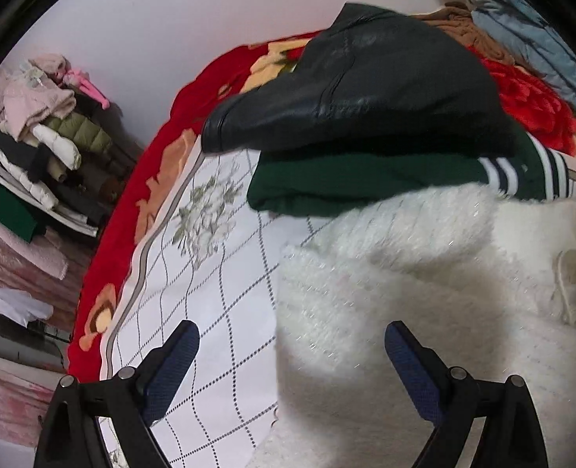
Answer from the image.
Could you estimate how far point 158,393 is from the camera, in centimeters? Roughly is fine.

6 centimeters

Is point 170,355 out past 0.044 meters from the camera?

yes

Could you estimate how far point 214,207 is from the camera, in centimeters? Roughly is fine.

34 centimeters

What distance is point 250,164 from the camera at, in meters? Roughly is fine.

0.35 meters

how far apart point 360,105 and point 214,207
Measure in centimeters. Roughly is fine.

25 centimeters

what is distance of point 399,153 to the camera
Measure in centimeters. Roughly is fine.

18 centimeters

